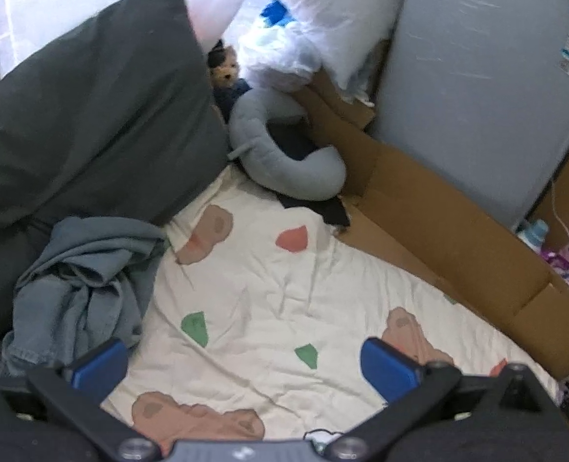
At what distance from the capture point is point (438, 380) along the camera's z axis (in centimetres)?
8.3

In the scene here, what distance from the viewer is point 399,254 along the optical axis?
2.781 feet

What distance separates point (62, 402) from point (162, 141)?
23.84 inches

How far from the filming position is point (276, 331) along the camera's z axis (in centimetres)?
62.1

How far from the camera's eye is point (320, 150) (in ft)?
2.67

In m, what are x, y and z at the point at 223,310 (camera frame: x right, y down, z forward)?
(-0.108, 0.141, 0.619)

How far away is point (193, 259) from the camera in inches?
26.74

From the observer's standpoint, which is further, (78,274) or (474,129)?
(474,129)

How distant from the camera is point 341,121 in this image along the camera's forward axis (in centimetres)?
81.3

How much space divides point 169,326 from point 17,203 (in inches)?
12.92

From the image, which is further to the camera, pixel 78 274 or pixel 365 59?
pixel 365 59

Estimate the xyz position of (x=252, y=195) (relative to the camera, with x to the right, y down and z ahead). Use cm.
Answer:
(-6.7, -7.6, 75.9)

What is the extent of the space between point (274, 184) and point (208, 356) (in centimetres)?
37.4

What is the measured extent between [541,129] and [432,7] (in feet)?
1.05

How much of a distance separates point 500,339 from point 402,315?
0.27 m

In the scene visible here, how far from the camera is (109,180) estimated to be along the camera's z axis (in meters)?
0.56

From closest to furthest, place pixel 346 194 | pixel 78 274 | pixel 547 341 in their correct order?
1. pixel 78 274
2. pixel 547 341
3. pixel 346 194

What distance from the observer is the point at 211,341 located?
57.2 centimetres

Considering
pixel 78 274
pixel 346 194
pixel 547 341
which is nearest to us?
pixel 78 274

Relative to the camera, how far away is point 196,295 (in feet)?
2.06

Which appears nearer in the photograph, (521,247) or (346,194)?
(521,247)

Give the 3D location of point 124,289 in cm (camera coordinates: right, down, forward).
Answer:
(-26.5, 9.5, 54.7)

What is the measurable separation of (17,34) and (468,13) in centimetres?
78.8
